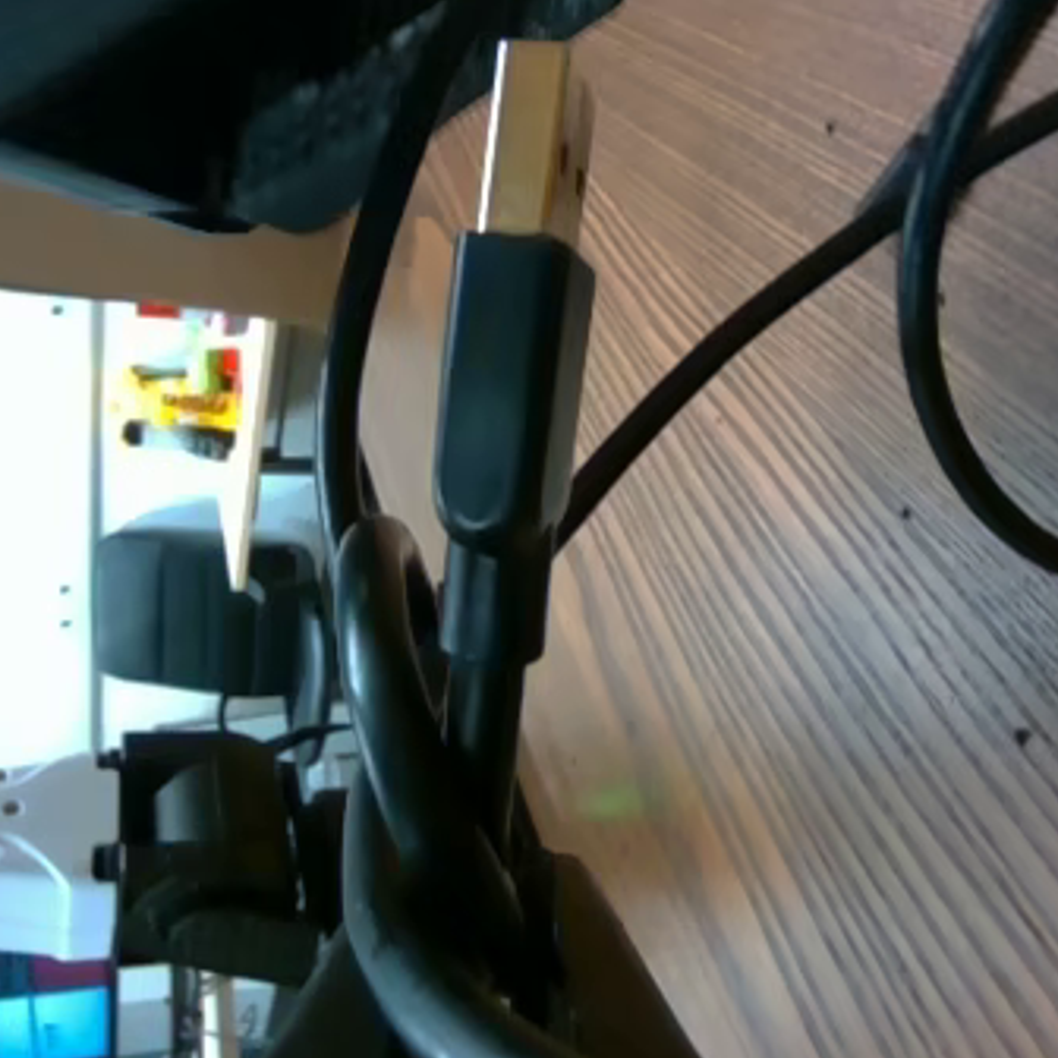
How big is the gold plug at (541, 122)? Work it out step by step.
Real span: about 1.7 cm
Edge pixels: (528, 234), (552, 41)
Span in the image = sqrt((552 - 528)^2 + (234 - 41)^2) = 194 px
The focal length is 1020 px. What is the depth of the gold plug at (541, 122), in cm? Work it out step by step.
Depth = focal length * real span / span in the image = 1020 * 1.7 / 194 = 8.9 cm
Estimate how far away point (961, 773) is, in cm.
21.4
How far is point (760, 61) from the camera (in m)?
0.285
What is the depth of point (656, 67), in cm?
34.1
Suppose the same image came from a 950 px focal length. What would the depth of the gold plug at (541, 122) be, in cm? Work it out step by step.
Depth = focal length * real span / span in the image = 950 * 1.7 / 194 = 8.3 cm
